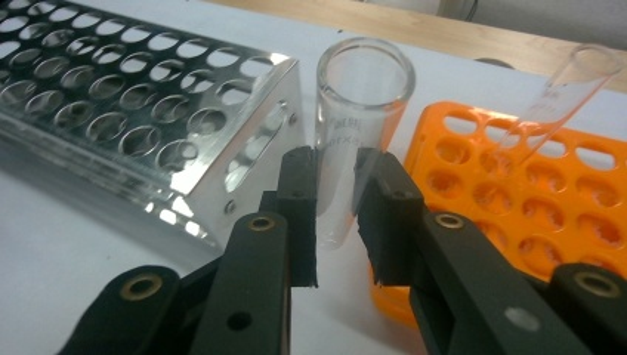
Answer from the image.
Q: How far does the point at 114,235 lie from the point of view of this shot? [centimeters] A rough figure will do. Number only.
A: 21
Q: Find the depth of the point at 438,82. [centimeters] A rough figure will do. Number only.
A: 28
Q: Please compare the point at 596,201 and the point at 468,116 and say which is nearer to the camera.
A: point at 596,201
